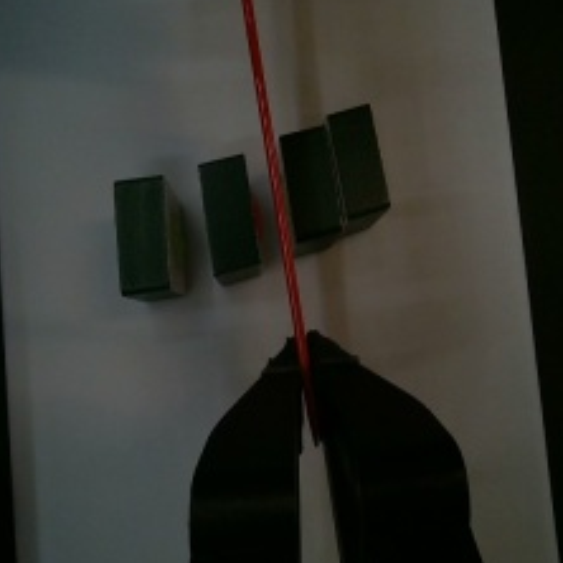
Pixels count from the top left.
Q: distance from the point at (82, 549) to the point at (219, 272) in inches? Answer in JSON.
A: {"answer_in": 4.7}
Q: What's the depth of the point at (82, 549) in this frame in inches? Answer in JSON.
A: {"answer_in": 7.0}
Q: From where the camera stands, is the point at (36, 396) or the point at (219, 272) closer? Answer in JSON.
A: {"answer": "point at (219, 272)"}
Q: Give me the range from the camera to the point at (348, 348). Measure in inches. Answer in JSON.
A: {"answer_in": 7.3}
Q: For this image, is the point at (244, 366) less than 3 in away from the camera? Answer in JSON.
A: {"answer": false}
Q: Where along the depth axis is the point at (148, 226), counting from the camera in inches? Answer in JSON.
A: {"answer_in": 6.1}
